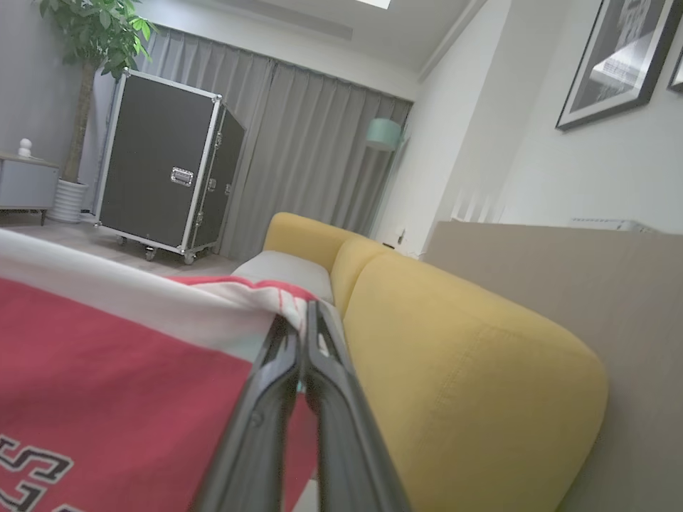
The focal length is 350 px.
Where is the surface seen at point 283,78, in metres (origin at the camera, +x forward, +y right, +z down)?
(3.577, -0.584, -1.763)

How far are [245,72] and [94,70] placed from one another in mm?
1351

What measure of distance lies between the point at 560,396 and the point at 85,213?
4021 millimetres

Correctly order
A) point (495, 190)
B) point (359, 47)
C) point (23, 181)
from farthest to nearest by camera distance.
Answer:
point (359, 47) > point (23, 181) > point (495, 190)

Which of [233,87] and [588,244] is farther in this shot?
[233,87]

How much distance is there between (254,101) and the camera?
11.692ft

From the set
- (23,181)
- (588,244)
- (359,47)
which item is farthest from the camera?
(359,47)

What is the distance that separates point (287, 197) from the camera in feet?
12.062

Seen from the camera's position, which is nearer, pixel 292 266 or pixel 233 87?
pixel 292 266

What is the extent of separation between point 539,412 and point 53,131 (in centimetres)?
376.4

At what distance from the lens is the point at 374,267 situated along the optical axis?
4.930 feet

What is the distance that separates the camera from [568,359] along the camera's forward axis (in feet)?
1.965

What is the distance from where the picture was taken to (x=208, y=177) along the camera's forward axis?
2.638m

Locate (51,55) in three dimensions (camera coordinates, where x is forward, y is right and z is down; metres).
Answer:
(2.549, -2.264, -1.594)

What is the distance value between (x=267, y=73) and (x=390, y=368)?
3544mm

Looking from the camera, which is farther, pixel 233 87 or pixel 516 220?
pixel 233 87

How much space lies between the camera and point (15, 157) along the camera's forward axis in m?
2.101

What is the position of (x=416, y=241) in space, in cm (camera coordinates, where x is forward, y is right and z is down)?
(203.6, 41.2, -7.7)

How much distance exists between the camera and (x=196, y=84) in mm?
3496

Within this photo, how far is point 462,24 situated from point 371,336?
8.007ft

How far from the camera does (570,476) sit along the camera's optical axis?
23.72 inches

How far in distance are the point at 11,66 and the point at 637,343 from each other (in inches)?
140.81

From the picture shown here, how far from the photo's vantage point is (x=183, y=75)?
11.424 feet
